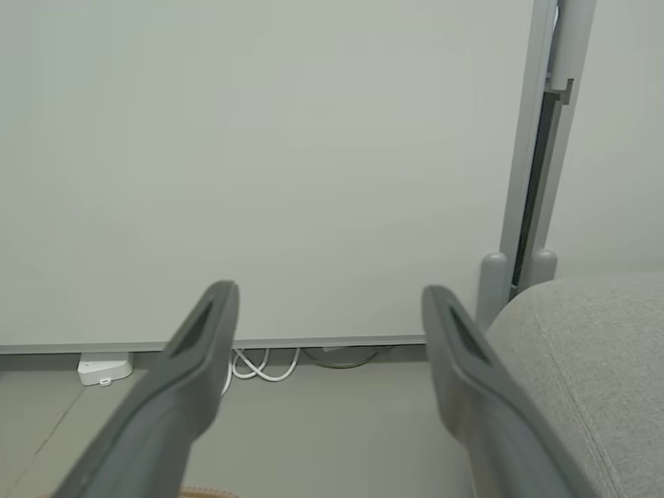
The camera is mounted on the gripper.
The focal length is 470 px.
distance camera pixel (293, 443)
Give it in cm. 71.6
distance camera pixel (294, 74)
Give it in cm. 62.0
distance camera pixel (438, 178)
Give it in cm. 68.1
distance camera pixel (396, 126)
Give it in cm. 64.7
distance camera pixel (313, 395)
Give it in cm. 80.5
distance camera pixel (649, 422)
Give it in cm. 29.4
